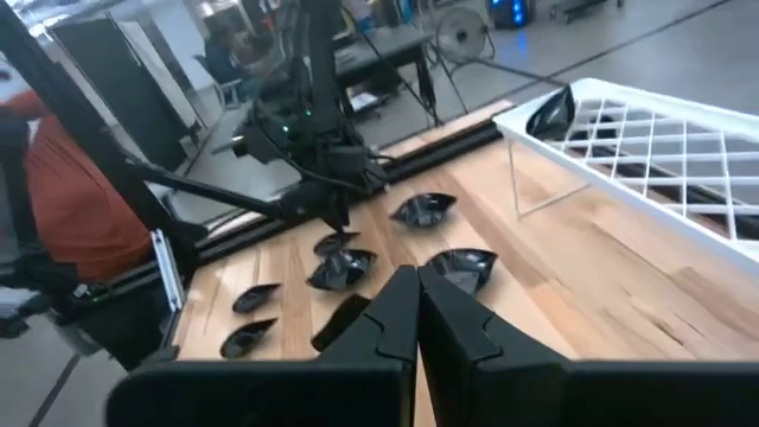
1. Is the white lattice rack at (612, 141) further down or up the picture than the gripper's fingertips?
up
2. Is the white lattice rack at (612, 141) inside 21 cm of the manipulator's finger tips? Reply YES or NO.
NO
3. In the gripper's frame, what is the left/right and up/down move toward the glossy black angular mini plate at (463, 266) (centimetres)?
9.6 cm right; 18.2 cm down
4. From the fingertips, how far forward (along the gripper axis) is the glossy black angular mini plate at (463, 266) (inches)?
13.7 in
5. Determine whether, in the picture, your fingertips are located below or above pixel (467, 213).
below
